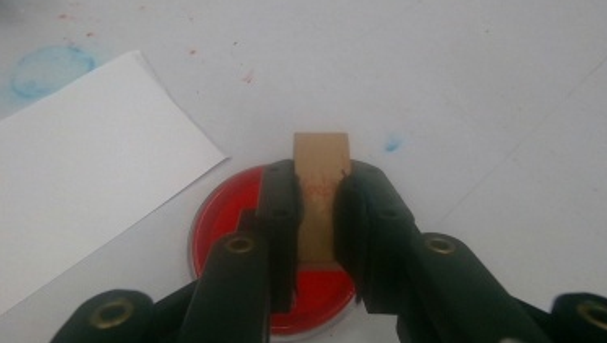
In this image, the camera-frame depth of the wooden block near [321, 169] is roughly 10.6 cm.
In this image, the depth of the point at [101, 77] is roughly 21.1 cm.
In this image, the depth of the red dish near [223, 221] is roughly 15.6 cm.
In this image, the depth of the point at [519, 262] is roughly 17.0 cm.
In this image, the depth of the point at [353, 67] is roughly 22.9 cm.
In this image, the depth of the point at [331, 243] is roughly 9.6 cm.
